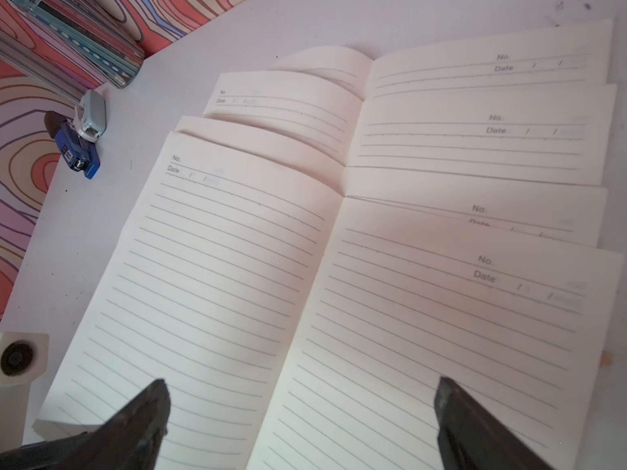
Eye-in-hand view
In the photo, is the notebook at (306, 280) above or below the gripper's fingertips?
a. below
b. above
b.
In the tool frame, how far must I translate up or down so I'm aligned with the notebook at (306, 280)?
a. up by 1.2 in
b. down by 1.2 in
b.
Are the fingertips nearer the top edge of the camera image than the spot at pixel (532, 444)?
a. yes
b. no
a.
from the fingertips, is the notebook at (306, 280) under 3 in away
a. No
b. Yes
a.
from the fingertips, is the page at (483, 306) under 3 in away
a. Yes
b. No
b.
